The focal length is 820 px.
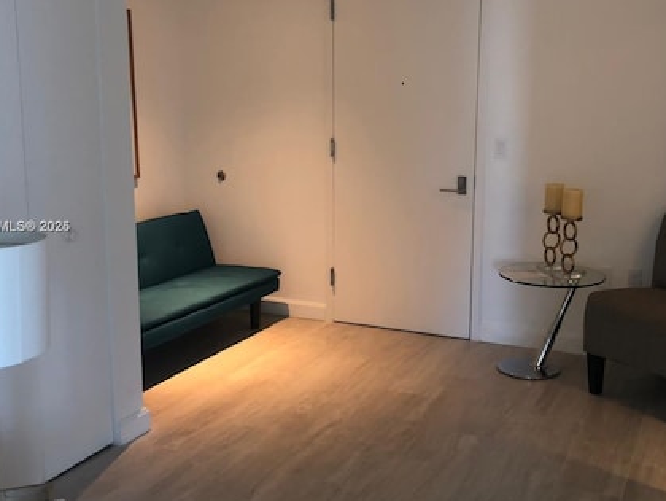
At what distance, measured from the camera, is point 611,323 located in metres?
3.63

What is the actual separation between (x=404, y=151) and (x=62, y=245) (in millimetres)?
2203

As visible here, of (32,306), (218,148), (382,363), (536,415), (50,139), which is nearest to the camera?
(32,306)

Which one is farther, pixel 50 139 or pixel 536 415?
pixel 536 415

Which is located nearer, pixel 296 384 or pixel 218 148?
pixel 296 384

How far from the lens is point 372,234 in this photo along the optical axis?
4798mm

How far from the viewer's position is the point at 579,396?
382 cm

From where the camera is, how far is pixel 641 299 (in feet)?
12.1

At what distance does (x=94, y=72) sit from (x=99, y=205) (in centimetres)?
50

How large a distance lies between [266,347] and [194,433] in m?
1.15

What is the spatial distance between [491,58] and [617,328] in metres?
1.60

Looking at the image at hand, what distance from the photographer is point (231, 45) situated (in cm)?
496

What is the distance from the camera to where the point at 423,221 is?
4.64 metres

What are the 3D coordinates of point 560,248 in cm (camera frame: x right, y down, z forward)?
(120, -1, 426)

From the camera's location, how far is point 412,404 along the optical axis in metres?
3.77

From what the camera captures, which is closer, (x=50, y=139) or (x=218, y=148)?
(x=50, y=139)

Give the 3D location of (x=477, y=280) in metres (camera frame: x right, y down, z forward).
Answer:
(0.82, 0.17, 4.57)

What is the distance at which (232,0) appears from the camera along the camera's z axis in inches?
193

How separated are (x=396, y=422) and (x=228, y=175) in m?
2.20

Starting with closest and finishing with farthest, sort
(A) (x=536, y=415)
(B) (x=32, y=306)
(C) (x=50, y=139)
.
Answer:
(B) (x=32, y=306), (C) (x=50, y=139), (A) (x=536, y=415)

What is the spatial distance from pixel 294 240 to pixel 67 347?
2.19 meters

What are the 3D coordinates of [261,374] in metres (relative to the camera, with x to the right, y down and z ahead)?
(-0.36, 0.63, 4.18)

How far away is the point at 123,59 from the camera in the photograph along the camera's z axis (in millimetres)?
3179
